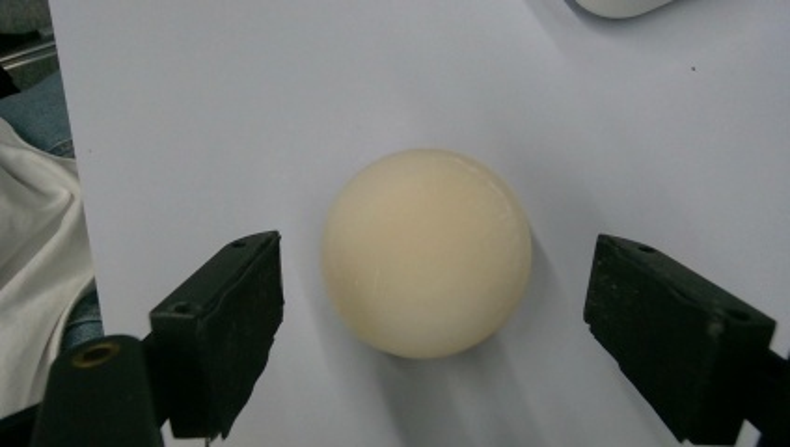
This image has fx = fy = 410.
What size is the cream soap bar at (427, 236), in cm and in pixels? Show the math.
Physical size ≈ 6.4 cm
Edge pixels: (427, 149), (427, 358)
Size in pixels = 358 - 149 = 209 px
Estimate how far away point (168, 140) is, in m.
0.18
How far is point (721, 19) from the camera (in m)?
0.18
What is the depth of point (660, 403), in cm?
7.2
